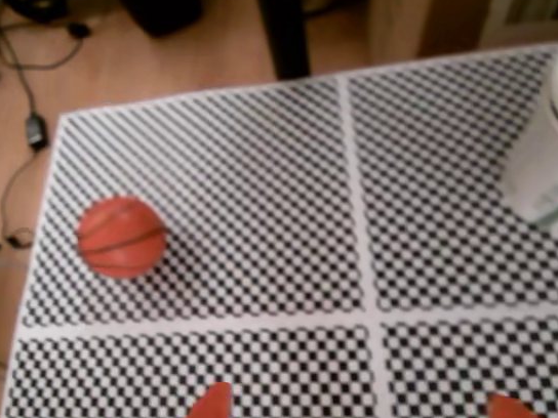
Please give distance of the dark furniture leg at x=280, y=25 from point x=527, y=80. [centimeters] Digits only. 20.2
Which lies at the greater depth: the dark furniture leg at x=280, y=25 or the basketball at x=122, y=237? dark furniture leg
what is distance between point x=322, y=68 and point x=28, y=45
[centimeters] Digits only. 97.0
